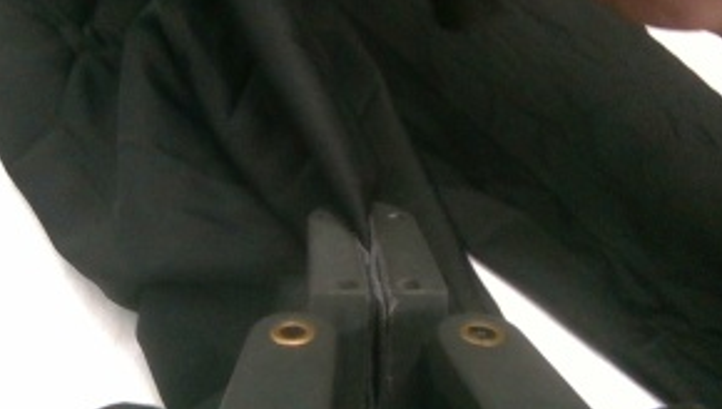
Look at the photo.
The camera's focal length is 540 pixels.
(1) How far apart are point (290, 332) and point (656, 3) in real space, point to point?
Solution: 5.5 inches.
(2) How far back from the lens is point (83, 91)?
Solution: 5.8 inches.
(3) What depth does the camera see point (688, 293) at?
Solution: 8.1 inches.
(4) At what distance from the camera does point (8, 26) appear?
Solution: 5.7 inches.
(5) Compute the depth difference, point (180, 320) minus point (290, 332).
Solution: 1.5 inches.
